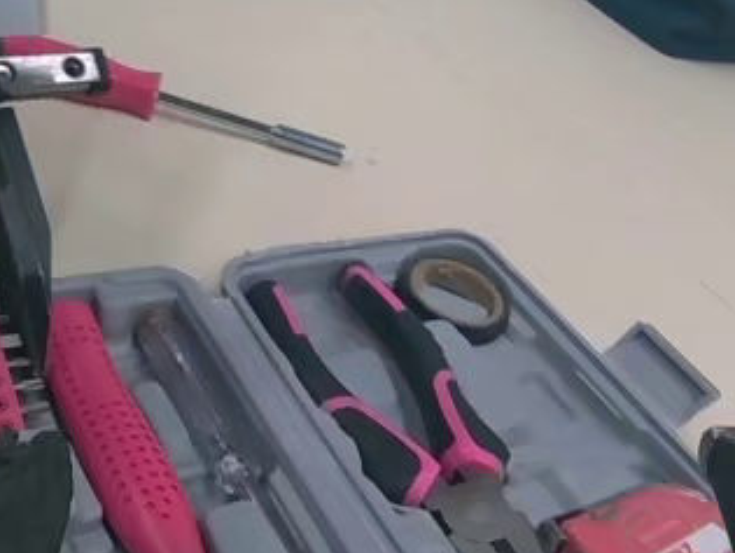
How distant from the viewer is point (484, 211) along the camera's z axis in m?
0.439

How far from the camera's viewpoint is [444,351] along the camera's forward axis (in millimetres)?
321

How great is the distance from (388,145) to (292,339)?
18.4cm

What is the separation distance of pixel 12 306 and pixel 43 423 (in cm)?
3.8

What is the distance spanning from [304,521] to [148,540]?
1.73 inches

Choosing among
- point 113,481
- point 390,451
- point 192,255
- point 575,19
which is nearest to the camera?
point 113,481

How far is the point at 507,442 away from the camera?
297 mm

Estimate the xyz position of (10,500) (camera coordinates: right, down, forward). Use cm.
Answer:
(-3.2, 2.0, 7.9)

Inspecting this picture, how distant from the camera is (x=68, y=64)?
0.864 ft

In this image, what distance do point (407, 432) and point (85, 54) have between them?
147mm

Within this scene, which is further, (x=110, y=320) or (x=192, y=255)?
(x=192, y=255)

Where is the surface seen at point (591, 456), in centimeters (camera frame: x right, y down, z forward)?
(7.4, 5.9, 30.1)

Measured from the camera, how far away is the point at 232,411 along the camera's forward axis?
27.1 cm

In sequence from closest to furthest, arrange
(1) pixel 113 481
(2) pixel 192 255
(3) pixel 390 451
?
(1) pixel 113 481 < (3) pixel 390 451 < (2) pixel 192 255

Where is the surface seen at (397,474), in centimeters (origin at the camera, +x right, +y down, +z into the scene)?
(0.9, 5.8, 26.6)

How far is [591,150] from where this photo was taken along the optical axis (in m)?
0.530

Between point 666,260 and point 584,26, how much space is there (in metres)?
0.300

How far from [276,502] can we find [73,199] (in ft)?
0.535

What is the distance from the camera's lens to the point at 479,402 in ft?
1.019

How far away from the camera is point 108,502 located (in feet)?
0.758

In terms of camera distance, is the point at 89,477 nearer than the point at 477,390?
Yes

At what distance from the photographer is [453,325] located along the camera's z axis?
1.109 ft
